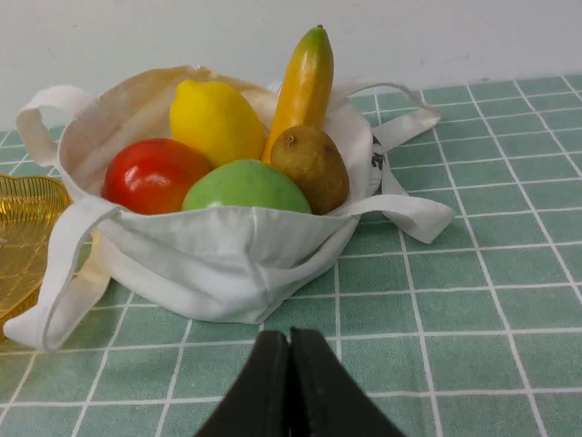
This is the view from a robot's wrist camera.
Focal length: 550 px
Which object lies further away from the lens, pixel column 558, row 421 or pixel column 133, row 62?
pixel column 133, row 62
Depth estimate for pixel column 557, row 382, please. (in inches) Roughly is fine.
11
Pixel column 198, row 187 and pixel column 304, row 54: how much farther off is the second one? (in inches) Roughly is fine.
3
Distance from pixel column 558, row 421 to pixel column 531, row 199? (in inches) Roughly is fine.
8
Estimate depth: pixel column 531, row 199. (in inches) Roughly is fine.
17
